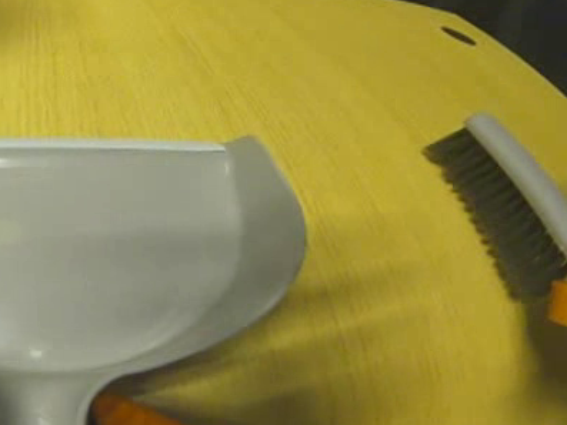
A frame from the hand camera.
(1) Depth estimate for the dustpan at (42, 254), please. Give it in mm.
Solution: It's roughly 147 millimetres from the lens.
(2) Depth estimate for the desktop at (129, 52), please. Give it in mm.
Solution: It's roughly 273 millimetres from the lens.
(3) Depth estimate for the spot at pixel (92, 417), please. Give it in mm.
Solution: It's roughly 104 millimetres from the lens.
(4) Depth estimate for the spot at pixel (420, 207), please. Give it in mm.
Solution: It's roughly 250 millimetres from the lens.
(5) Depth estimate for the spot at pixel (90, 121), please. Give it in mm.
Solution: It's roughly 215 millimetres from the lens.
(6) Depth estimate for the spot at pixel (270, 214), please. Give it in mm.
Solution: It's roughly 180 millimetres from the lens.
